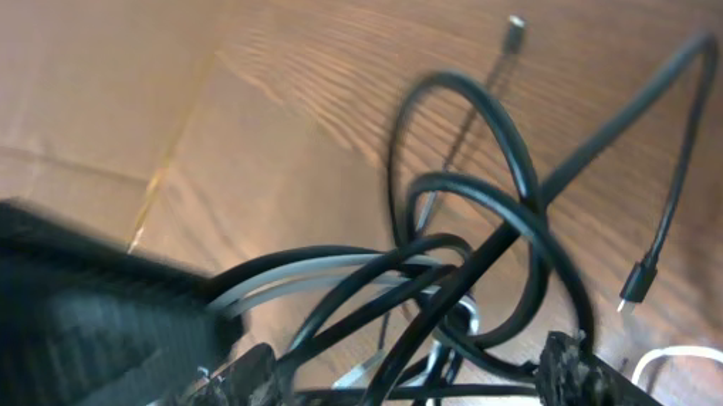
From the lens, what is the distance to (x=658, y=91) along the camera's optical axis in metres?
0.279

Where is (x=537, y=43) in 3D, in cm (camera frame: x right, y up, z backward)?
(13.7, 12.4, -35.2)

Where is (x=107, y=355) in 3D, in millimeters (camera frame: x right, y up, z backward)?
(-56, -34, -104)

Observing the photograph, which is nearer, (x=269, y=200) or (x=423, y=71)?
(x=423, y=71)

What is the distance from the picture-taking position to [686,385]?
236mm

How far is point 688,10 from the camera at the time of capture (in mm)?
278

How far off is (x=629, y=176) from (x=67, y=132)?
78.9 cm

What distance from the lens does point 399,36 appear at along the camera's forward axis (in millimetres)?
470

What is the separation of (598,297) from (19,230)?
0.949 feet

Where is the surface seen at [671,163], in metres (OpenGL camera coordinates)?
(0.188, 0.024, -0.266)

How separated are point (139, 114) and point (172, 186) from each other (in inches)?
5.09

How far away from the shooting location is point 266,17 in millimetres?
692

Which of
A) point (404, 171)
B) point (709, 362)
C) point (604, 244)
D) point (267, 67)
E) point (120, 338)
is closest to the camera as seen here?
point (120, 338)

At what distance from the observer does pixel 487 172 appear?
0.358m

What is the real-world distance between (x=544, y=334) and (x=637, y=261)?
0.076m

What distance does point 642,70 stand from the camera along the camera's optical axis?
0.290m

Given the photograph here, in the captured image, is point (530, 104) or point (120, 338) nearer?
point (120, 338)

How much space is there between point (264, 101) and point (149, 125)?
0.283 m

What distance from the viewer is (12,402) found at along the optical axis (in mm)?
102

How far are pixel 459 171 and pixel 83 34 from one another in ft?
2.067

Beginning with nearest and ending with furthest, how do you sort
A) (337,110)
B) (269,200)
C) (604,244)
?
(604,244) < (337,110) < (269,200)

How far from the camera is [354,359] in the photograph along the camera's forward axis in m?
0.419

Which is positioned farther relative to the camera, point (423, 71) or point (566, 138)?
point (423, 71)
